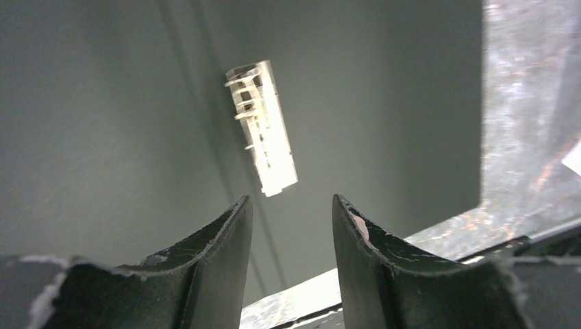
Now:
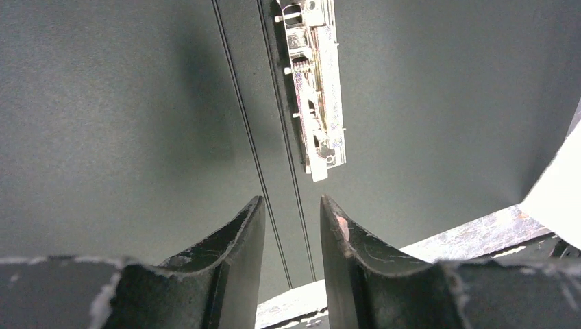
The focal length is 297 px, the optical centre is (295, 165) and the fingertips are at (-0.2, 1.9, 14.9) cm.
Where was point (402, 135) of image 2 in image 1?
[342, 157]
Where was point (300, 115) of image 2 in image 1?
[252, 147]
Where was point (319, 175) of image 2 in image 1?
[273, 191]
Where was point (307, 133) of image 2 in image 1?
[259, 161]
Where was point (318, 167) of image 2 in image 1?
[272, 184]
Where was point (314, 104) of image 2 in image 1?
[264, 138]
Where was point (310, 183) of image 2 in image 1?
[266, 199]
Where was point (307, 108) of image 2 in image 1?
[259, 141]
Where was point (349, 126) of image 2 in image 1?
[296, 152]
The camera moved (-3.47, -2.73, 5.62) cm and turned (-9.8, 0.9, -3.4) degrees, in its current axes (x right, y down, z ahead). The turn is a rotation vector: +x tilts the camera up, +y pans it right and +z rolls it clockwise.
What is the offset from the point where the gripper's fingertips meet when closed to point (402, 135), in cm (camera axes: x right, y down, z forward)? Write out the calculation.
In image 1: (342, 157)
Lens distortion: small
Without the rotation = (342, 157) rotated by (9.8, -0.9, 3.4) degrees = (340, 108)
Shift in x = 340 − 402 = -62 px
Pixels from centre = 340 − 295 = 45 px
Depth = (focal length × move right − pixels from centre × move ahead) / shift = (297 × (-3.47) − 45 × 5.62) / (-62) = (-1030.59 − 252.9) / (-62) = -1283.49 / (-62) = 20.7 cm
Right of the camera = (x − centre x) × depth / focal length = (402 − 295) × 20.7 / 297 = 7.5 cm
Down from the camera = (y − centre y) × depth / focal length = (135 − 165) × 20.7 / 297 = -2.1 cm
Offset = (right, down, depth) − fingertips = (7.5, -2.1, 20.7) − (-0.2, 1.9, 14.9) = (7.7, -4.0, 5.8) cm
Between the fingers? no
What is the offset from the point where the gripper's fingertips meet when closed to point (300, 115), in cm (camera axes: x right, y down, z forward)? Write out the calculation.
In image 1: (252, 147)
Lens distortion: small
Without the rotation = (252, 147) rotated by (9.8, -0.9, 3.4) degrees = (249, 92)
Shift in x = 249 − 300 = -51 px
Pixels from centre = 249 − 295 = -46 px
Depth = (focal length × move right − pixels from centre × move ahead) / shift = (297 × (-3.47) − (-46) × 5.62) / (-51) = (-1030.59 − (-258.52)) / (-51) = -772.07 / (-51) = 15.1 cm
Right of the camera = (x − centre x) × depth / focal length = (300 − 295) × 15.1 / 297 = 0.3 cm
Down from the camera = (y − centre y) × depth / focal length = (115 − 165) × 15.1 / 297 = -2.5 cm
Offset = (right, down, depth) − fingertips = (0.3, -2.5, 15.1) − (-0.2, 1.9, 14.9) = (0.5, -4.4, 0.2) cm
Between the fingers? no
